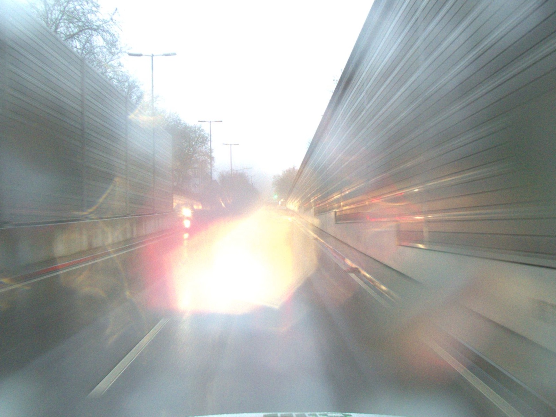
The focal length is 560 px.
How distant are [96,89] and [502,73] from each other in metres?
14.4

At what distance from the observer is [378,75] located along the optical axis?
1411 centimetres

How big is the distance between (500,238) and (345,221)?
14.6 m

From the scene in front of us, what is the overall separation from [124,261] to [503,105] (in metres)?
16.3

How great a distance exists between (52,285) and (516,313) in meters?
11.1

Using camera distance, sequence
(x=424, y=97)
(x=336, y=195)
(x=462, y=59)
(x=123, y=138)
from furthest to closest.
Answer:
(x=336, y=195), (x=123, y=138), (x=424, y=97), (x=462, y=59)

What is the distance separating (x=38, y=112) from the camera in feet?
44.4

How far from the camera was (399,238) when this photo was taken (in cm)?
1229

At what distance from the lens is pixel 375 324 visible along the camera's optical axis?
7424 mm

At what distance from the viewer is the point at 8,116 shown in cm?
1198

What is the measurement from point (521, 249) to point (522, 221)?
0.97ft

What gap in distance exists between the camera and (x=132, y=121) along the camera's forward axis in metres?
22.6

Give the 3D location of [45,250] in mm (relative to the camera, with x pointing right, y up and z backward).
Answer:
(-5554, -952, -13400)

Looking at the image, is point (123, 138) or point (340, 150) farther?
point (340, 150)

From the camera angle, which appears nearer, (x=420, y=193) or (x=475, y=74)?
(x=475, y=74)

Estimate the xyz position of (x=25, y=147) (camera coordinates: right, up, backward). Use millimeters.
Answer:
(-5727, 1315, -12712)

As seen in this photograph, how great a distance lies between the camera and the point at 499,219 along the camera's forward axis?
22.5ft

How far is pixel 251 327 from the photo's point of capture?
7205mm

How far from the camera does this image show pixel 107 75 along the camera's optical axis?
19113mm

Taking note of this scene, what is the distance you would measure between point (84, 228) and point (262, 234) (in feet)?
32.0

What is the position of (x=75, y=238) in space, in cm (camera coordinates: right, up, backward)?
(-555, -78, -1539)

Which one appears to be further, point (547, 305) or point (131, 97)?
point (131, 97)

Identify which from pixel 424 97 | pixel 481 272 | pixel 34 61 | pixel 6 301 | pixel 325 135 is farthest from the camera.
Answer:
pixel 325 135
